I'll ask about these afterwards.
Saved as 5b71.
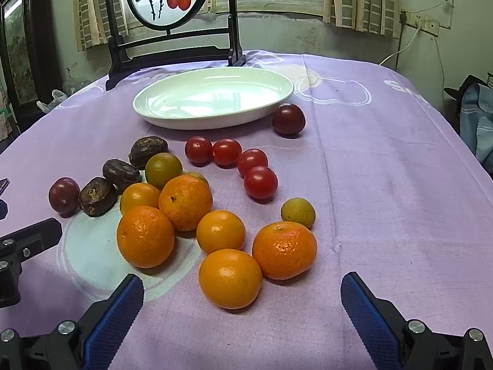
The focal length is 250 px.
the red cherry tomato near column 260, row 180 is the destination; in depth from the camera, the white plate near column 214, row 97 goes closer
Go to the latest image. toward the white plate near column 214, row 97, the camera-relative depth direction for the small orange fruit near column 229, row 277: farther
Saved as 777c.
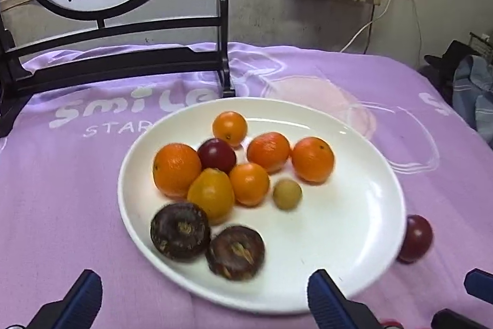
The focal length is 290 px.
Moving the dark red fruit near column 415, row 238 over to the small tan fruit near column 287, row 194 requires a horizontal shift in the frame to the left.
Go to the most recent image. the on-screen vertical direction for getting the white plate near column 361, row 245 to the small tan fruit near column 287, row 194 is up
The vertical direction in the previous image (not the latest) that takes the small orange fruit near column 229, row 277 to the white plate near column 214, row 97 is up.
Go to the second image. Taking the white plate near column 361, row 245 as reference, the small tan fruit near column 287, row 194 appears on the left side in the photo.
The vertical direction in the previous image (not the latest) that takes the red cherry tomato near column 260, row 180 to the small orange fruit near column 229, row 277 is down.
